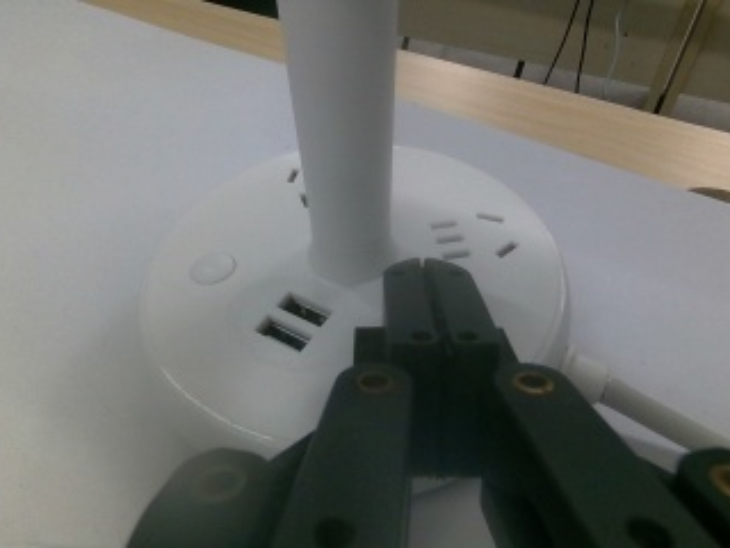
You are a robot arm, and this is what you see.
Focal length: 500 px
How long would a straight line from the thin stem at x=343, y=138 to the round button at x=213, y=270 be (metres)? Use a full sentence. Taking depth into account, the thin stem at x=343, y=138 and the round button at x=213, y=270 are 0.055 m apart.
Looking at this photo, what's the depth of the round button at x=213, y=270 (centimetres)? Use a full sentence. The z-distance from the camera to the round button at x=213, y=270 is 13.2 cm.
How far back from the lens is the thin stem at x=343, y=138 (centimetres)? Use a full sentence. The thin stem at x=343, y=138 lies at roughly 9.9 cm from the camera.
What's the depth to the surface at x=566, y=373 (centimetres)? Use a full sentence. The surface at x=566, y=373 has a depth from the camera of 11.6 cm.
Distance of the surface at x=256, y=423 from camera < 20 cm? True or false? True
